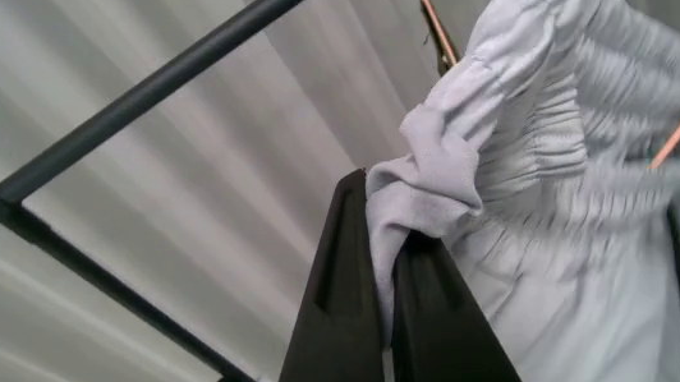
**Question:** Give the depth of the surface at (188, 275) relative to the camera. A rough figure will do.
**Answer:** 121 centimetres

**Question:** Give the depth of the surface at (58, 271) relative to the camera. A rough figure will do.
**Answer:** 104 centimetres

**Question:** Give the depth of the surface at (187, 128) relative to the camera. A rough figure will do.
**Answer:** 100 centimetres

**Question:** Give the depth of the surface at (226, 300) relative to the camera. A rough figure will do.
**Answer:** 129 centimetres

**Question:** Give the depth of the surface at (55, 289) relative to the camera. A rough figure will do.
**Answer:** 107 centimetres

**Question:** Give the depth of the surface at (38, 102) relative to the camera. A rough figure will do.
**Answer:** 85 centimetres

